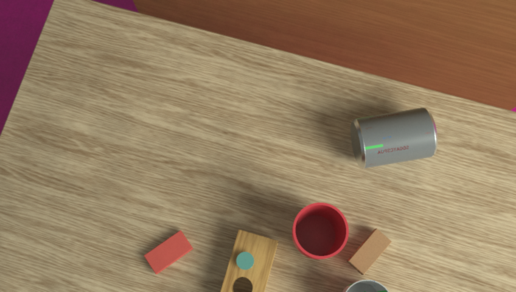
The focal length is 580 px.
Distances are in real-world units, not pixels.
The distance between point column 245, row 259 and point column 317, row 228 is 4.7 inches.
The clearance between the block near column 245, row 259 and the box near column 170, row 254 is 2.3 inches.
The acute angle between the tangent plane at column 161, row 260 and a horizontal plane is 0 deg.
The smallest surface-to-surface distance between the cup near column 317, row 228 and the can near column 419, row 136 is 3.2 inches.
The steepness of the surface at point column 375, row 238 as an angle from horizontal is 0 deg.
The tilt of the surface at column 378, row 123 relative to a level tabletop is 31 deg.
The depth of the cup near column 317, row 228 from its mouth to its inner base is 3.8 inches.
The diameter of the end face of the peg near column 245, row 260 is 1.0 inches.
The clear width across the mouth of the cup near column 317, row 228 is 2.6 inches.
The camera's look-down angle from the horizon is 77 deg.
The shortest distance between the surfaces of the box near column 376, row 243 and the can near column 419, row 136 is 3.5 inches.
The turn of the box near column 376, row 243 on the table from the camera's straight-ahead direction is 47 deg.
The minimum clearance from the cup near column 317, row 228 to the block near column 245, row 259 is 0.8 inches.
